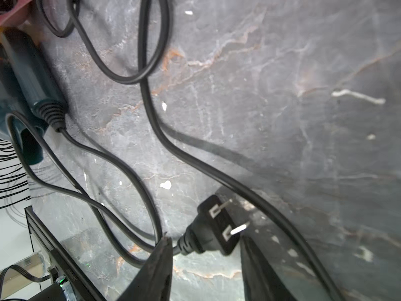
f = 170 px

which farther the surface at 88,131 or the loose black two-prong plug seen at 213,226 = the surface at 88,131
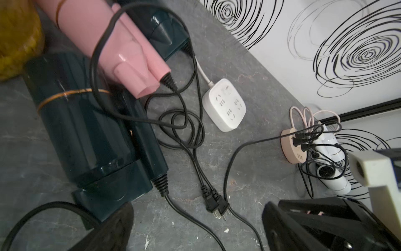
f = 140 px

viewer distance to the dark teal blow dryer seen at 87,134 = 133 mm
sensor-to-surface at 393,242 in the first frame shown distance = 59 mm
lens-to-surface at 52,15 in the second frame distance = 159 mm
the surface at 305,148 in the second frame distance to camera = 463 mm
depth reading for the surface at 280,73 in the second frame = 603 mm
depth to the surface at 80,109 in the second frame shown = 133 mm
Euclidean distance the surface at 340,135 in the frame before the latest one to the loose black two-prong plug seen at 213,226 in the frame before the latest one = 70 mm
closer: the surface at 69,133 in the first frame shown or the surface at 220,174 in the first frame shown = the surface at 220,174 in the first frame shown
